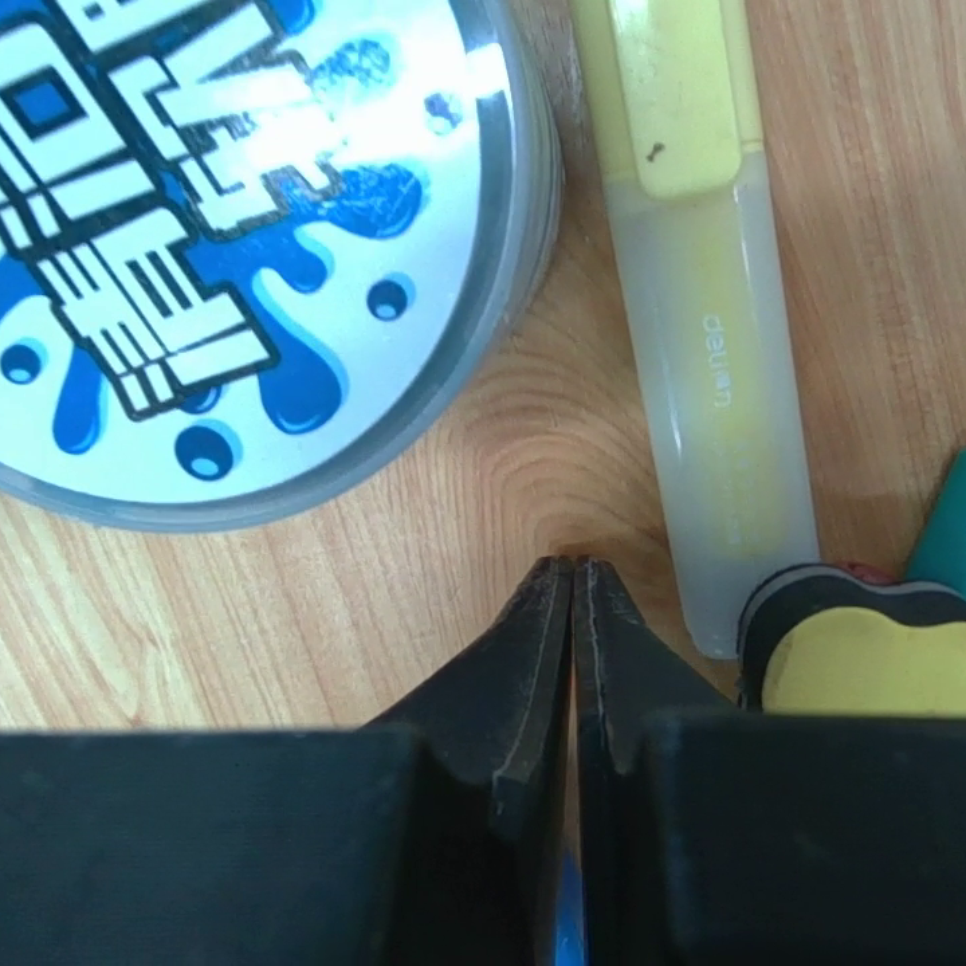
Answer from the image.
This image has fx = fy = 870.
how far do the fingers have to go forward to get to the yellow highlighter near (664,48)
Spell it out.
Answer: four centimetres
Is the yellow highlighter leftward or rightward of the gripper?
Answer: right
